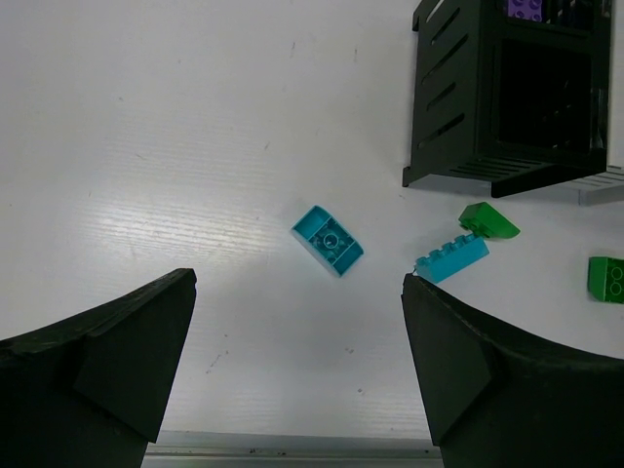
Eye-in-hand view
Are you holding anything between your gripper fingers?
No, my gripper fingers are apart with nothing held between them.

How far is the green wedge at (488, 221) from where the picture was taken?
36.7 cm

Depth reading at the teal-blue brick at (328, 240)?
34.3 cm

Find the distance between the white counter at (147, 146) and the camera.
35.3 cm

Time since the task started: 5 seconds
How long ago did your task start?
5 seconds ago

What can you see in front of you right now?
I see a pale, scuffed surface with a few teal-blue and green toy bricks on it, a black slotted container at the upper right, and two dark gripper fingers at the bottom.

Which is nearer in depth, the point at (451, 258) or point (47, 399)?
point (47, 399)

